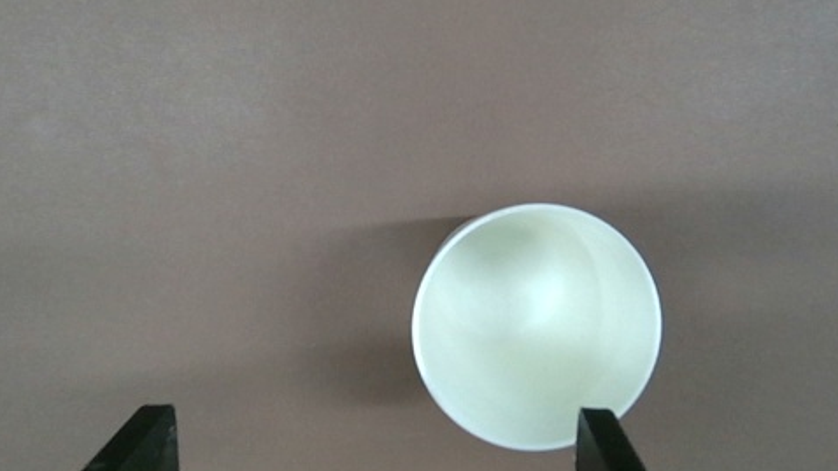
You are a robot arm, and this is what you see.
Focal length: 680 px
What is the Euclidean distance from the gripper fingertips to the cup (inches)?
5.4
